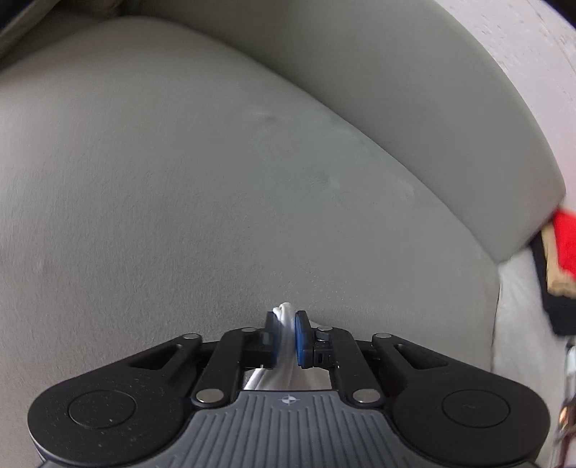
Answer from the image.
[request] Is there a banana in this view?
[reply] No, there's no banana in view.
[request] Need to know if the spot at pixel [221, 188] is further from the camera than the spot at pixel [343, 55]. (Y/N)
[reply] N.
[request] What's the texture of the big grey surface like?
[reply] mostly smooth, plain matte
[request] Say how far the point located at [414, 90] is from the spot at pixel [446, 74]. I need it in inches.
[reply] Around 2.5 inches.
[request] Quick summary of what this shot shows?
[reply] A close-up of a smooth grey surface with a curved edge, with dark gripper fingers and a whitish tuft or strip between them at the bottom, and a bit of red and black at the right edge.
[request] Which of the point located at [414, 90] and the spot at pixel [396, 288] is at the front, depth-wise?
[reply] The spot at pixel [396, 288].
